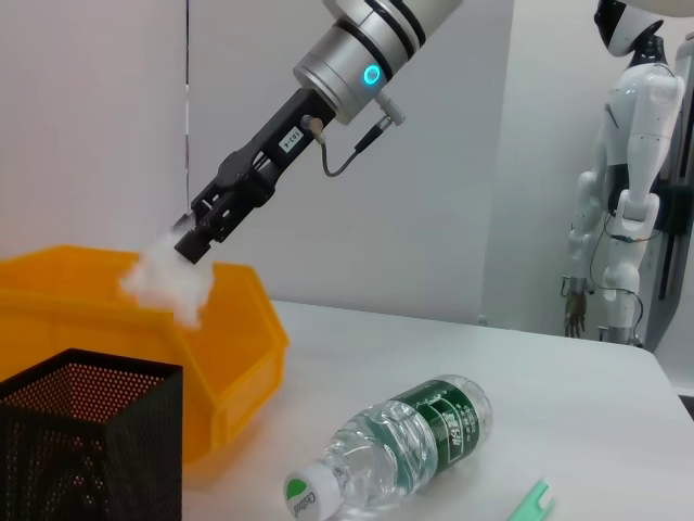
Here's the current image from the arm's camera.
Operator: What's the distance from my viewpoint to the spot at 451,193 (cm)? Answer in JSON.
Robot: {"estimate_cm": 81.7}
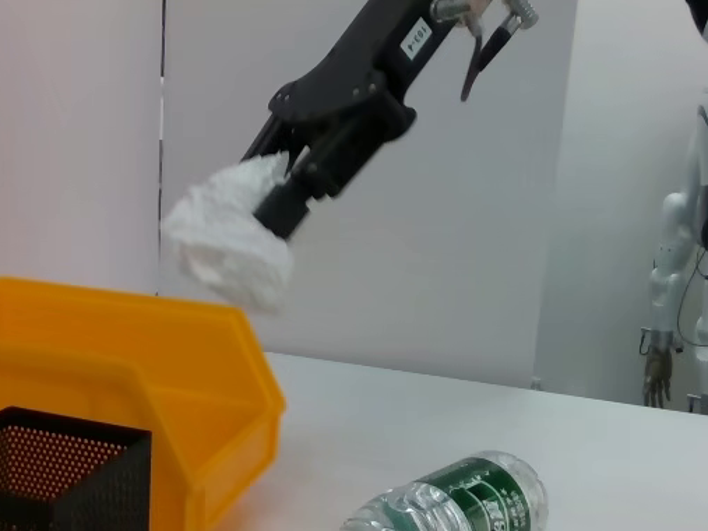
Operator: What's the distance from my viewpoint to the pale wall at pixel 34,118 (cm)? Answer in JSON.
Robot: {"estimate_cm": 67.5}
